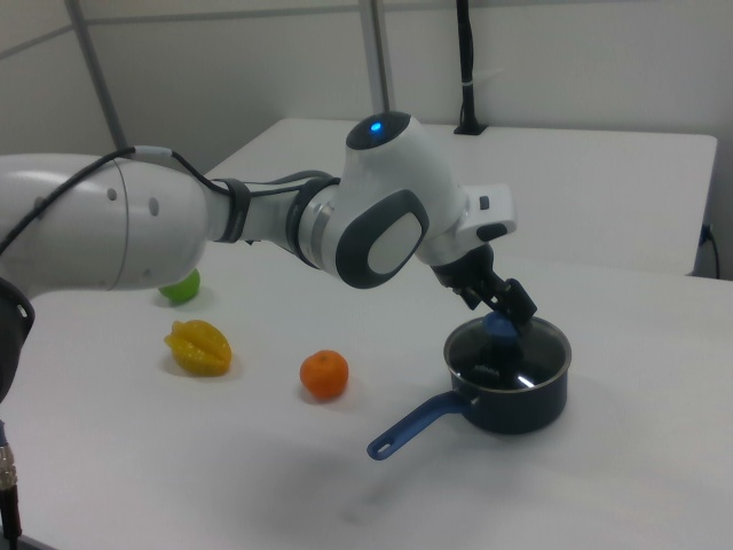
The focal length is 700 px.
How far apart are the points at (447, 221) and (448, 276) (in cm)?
9.1
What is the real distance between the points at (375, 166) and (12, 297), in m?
0.345
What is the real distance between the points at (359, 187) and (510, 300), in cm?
24.5
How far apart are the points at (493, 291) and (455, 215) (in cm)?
12.9
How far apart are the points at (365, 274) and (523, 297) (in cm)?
22.7
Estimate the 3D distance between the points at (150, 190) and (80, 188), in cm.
5.2
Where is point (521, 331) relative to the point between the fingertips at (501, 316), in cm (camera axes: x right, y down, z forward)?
1.7, 1.6, -4.5
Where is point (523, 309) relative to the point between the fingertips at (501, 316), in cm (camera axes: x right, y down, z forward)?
1.2, -1.3, -8.1
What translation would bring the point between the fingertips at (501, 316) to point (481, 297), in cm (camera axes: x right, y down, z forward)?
-3.8, -2.8, -7.5
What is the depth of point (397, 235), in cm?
69.3
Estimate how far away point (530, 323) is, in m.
0.872
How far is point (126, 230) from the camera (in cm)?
53.3
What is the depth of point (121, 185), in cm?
53.7
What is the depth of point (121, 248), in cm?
53.5
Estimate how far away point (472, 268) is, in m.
0.805
